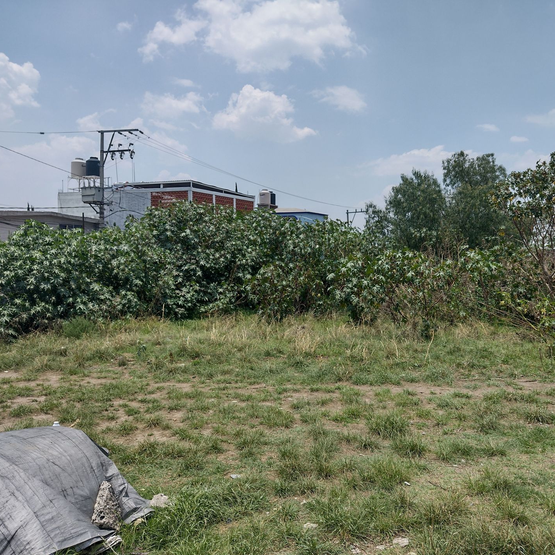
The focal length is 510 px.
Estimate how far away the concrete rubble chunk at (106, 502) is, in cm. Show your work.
Endpoints: (109, 482), (102, 528)
Actual size: about 27.8 cm
Apparent size = sqrt((109 - 102)^2 + (528 - 482)^2) = 47 px
Distance from the camera = focal length * actual size / apparent size = 510 * 27.8 / 47 = 301.7 cm
